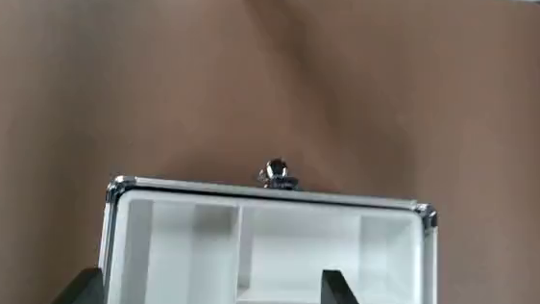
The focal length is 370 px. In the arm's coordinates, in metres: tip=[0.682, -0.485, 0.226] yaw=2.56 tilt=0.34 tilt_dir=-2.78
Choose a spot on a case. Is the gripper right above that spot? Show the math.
Case: pixel (211, 266)
Where the gripper would land: (190, 244)
Offset right in the picture ~ 0.017 m
Offset up in the picture ~ -0.018 m
Picture right, in the arm's axes = (cos(yaw), sin(yaw)) = (cos(2.56), sin(2.56)) = (-0.836, 0.549)
Picture up, in the arm's axes = (-sin(yaw), cos(yaw)) = (-0.549, -0.836)
Move = offset right * picture right + offset up * picture up = 0.017 * (-0.836, 0.549) + (-0.018) * (-0.549, -0.836) = (-0.004, 0.024) m
Target = tip + move = (0.682, -0.485) + (-0.004, 0.024) = (0.678, -0.461) m
Length of the move = sqrt((-0.004)**2 + 0.024**2) = 0.024 m
Lined up (within 0.02 m)? 0.024 >= 0.02, so no
